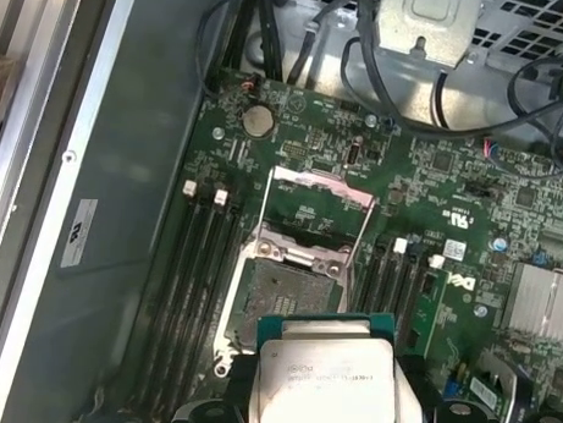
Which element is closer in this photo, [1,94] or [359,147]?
[359,147]

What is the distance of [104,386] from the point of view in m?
0.308

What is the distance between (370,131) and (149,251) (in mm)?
162

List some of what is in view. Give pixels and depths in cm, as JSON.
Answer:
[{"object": "cpu cover", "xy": [325, 196], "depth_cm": 31.5}]

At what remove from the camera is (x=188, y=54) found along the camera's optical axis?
27.4 cm

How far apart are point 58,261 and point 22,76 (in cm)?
21.6

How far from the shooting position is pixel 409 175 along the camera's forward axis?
31.2cm

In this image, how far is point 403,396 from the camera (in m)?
0.140

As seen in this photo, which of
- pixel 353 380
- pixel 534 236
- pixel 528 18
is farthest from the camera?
pixel 534 236

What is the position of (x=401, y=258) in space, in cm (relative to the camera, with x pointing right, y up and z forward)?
(7.6, -2.9, 30.5)

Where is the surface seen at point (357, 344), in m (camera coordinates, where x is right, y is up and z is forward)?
(0.025, -0.043, 0.158)

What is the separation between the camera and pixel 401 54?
0.235m

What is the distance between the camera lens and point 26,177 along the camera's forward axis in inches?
6.75

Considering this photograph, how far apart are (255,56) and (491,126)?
0.538 feet

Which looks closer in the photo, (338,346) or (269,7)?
(338,346)

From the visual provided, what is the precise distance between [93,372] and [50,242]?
143 millimetres

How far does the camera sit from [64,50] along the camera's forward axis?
0.171 metres

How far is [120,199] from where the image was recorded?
244mm
